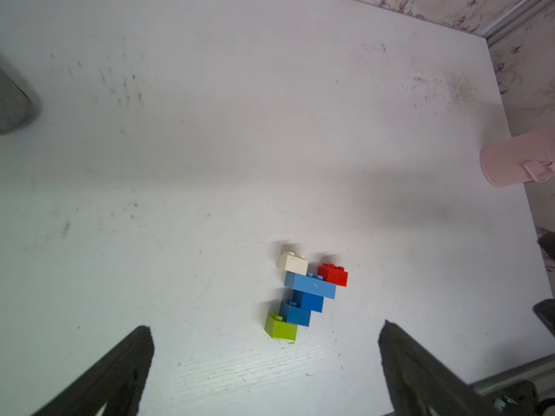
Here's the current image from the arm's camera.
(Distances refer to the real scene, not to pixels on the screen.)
> What distance separates the spot at (x=312, y=355) from the spot at (x=505, y=265)? Tell me briefly.
About 45.6 centimetres apart.
> Which one's nearer, the spot at (x=312, y=101) or the spot at (x=474, y=194)? Tell me briefly.
The spot at (x=312, y=101), I think.
> The spot at (x=502, y=138) vs the spot at (x=312, y=355): how much deeper into the scene is the first? Tell me briefly.
24.0 centimetres more distance.
> How far into the scene is the spot at (x=517, y=363), counting from the camera? Tell me briefly.
Roughly 45.8 centimetres.
